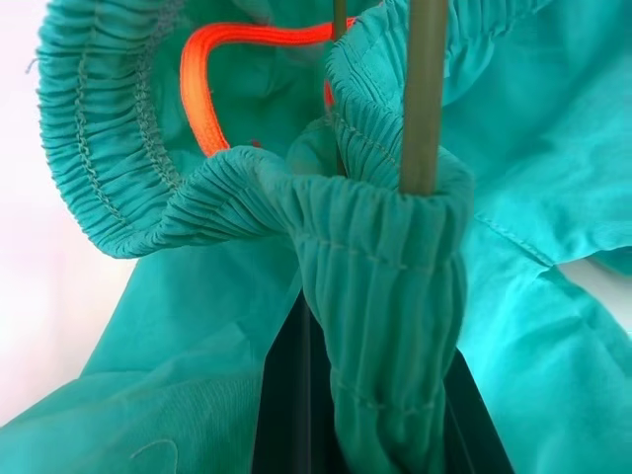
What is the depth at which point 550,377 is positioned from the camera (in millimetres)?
151

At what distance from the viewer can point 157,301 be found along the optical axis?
14.6cm

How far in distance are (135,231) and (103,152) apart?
0.071ft

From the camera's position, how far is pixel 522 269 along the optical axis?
156mm

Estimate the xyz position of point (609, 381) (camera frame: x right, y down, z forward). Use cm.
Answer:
(11.1, 5.5, 14.5)

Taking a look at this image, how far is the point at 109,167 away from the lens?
0.325 ft

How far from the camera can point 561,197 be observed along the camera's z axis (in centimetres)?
15.0

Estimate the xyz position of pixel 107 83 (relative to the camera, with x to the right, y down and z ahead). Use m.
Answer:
(-0.051, -0.038, 0.093)

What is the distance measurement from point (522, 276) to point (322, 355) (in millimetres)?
124

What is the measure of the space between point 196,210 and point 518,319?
14.2 cm

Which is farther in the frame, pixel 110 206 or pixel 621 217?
pixel 621 217

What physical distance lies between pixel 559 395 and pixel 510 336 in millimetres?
27

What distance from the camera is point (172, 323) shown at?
142 mm

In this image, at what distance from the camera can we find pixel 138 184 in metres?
0.101

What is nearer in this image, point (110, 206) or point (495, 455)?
point (495, 455)

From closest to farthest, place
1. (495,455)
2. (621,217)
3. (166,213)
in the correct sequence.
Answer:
(495,455), (166,213), (621,217)

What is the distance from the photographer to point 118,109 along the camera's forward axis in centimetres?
9.7

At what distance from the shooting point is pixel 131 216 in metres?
0.100

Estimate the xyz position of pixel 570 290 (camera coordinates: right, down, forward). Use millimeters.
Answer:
(111, 23, 169)

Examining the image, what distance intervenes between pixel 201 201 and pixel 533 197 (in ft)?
0.434

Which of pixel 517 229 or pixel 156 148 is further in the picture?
pixel 517 229

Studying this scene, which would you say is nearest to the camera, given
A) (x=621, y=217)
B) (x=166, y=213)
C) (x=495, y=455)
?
(x=495, y=455)
